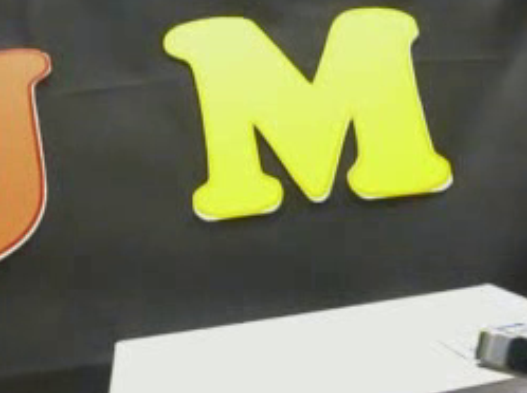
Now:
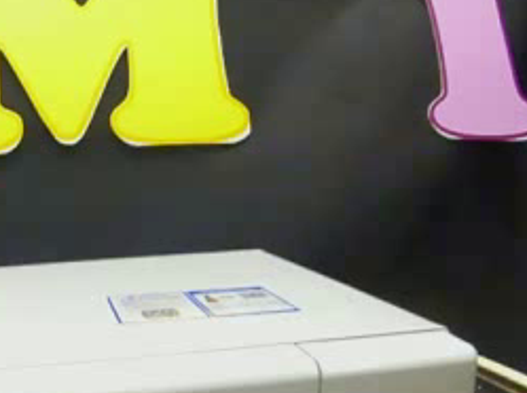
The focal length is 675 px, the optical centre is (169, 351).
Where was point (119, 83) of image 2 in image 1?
[351, 148]
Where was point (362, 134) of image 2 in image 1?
out of view
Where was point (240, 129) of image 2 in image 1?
[444, 179]
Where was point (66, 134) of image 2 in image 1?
[316, 193]
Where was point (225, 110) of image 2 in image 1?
[432, 165]
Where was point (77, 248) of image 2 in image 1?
[334, 282]
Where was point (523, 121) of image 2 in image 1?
out of view
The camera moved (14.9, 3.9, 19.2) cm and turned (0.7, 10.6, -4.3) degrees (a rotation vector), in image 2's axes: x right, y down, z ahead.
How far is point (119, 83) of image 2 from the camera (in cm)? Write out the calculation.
In image 1: (351, 148)
Lens distortion: too large to triangulate
Estimated depth ~ 63.7 cm
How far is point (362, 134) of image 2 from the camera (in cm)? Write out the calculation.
In image 1: out of view, so can't triangulate
Estimated depth ~ 68.3 cm
